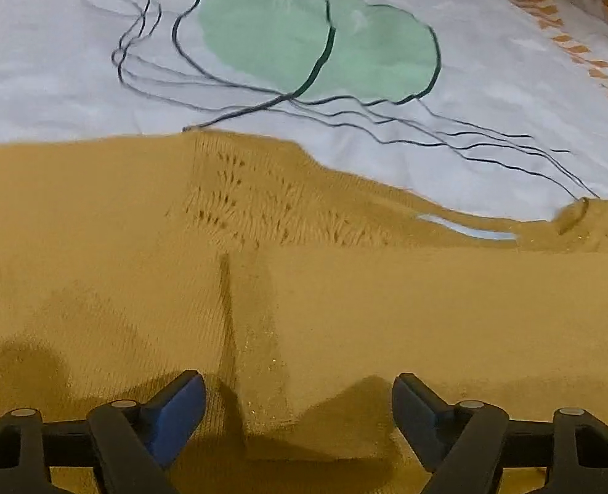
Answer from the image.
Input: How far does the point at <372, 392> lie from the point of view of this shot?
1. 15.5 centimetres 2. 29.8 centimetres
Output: 1
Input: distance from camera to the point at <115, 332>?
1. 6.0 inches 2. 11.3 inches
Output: 1
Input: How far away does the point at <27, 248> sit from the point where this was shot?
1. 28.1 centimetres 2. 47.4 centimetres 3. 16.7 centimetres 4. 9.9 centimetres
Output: 3
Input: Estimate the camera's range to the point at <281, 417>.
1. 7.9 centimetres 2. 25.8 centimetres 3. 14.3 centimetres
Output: 3
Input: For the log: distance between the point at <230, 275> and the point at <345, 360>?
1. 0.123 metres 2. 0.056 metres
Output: 2
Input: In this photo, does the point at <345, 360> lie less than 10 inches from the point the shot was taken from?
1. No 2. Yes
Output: 2
